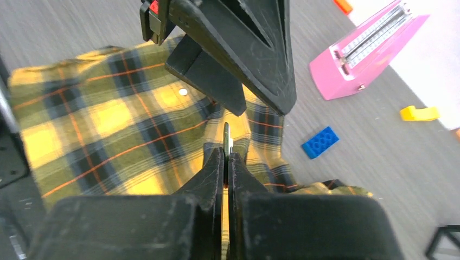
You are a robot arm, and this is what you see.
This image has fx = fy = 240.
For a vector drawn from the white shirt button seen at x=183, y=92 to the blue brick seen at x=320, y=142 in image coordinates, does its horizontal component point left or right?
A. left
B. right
B
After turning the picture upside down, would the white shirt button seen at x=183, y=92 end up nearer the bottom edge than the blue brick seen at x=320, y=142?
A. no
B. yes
B
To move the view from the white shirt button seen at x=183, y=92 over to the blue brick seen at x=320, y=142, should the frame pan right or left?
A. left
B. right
B
